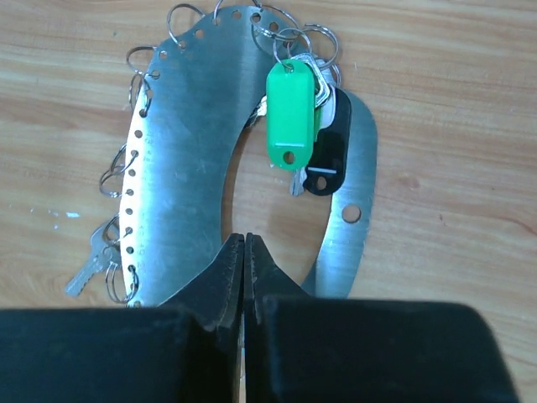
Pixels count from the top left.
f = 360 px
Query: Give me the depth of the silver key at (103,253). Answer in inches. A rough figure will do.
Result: 8 inches
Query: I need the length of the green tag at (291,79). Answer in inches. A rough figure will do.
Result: 2 inches
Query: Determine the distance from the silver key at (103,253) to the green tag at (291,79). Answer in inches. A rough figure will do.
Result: 5 inches
